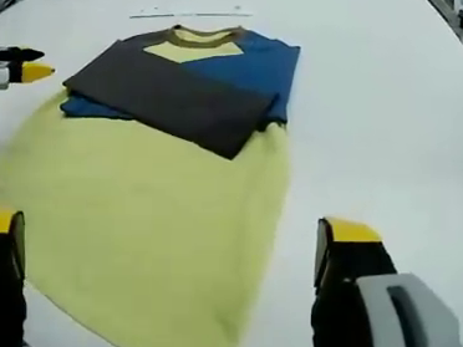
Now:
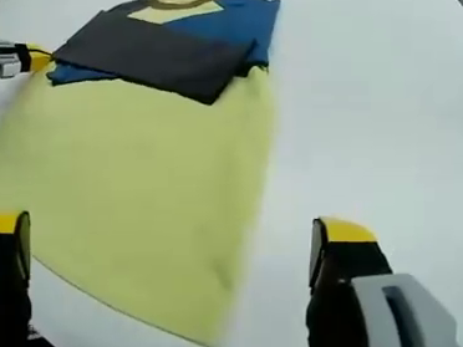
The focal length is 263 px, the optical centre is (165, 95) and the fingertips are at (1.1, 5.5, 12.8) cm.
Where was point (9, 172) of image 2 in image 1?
[14, 200]
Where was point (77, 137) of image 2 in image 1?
[87, 174]
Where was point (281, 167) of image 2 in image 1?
[288, 223]
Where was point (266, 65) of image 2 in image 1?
[285, 121]
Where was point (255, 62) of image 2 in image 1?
[276, 118]
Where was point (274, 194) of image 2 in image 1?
[278, 249]
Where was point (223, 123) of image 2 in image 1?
[239, 180]
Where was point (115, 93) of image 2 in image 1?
[129, 135]
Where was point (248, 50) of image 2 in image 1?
[270, 104]
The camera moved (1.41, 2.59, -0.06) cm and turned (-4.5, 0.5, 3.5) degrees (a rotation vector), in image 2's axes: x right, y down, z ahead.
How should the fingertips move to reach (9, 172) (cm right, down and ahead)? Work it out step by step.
In image 1: (14, 200)
Lens distortion: too large to triangulate
Estimated depth ≈ 25.2 cm
Right of the camera ≈ -17.8 cm
Down from the camera ≈ 8.8 cm
Offset = (right, down, depth) - fingertips = (-17.8, 8.8, 25.2) - (1.1, 5.5, 12.8) = (-18.9, 3.3, 12.4) cm
Between the fingers? no
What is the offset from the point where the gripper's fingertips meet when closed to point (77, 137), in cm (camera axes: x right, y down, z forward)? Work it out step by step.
In image 1: (87, 174)
Lens distortion: too large to triangulate
Estimated depth ≈ 26.0 cm
Right of the camera ≈ -9.1 cm
Down from the camera ≈ 4.4 cm
Offset = (right, down, depth) - fingertips = (-9.1, 4.4, 26.0) - (1.1, 5.5, 12.8) = (-10.2, -1.1, 13.2) cm
Between the fingers? no
